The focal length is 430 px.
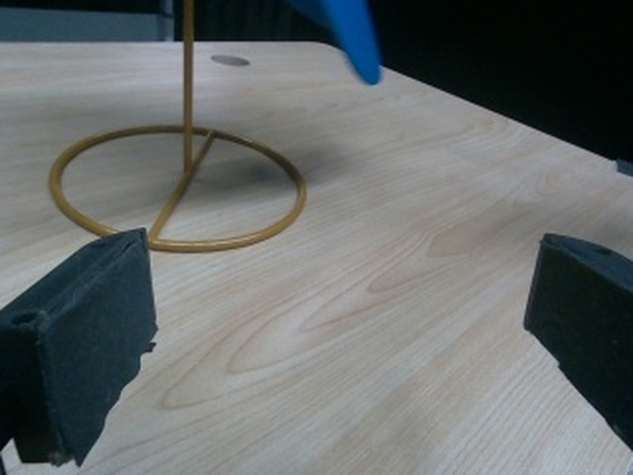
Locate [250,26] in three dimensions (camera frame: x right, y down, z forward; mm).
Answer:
(-388, -1225, 2477)

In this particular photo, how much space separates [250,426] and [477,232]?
0.699 ft

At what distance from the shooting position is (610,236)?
33.8cm

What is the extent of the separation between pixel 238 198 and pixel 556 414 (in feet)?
0.666

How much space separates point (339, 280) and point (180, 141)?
0.595 feet

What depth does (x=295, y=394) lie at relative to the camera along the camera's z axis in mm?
167

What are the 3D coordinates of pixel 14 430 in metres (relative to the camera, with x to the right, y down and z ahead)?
(-0.044, 0.028, 0.060)

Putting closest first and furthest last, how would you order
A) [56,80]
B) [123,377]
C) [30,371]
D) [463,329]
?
[30,371]
[123,377]
[463,329]
[56,80]

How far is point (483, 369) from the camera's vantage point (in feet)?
0.647

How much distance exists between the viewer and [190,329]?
0.599 ft

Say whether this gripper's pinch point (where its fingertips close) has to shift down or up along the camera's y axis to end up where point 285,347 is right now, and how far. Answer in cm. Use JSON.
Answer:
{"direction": "down", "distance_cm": 4.0}

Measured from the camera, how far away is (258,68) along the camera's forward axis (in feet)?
1.784

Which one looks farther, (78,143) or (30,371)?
(78,143)

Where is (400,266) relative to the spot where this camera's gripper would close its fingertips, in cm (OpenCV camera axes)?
(4.3, 0.9, 13.7)

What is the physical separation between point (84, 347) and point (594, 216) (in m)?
0.401

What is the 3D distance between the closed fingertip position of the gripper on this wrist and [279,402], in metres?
0.076

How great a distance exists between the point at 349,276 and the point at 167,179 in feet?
0.452

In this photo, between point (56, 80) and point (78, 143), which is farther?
point (56, 80)

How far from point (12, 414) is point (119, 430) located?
9.5 cm

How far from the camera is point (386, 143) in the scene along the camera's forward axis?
40.9 cm

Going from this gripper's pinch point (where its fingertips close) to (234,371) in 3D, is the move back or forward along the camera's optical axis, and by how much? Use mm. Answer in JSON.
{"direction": "forward", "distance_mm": 56}

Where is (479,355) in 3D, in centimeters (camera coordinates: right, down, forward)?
(7.6, 5.5, 20.4)

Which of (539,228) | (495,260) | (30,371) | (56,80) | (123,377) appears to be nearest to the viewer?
(30,371)

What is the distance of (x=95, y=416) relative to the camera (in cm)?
7.0

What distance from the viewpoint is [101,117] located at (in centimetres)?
33.9

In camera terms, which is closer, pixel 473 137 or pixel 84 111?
pixel 84 111

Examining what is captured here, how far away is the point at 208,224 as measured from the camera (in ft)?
0.806
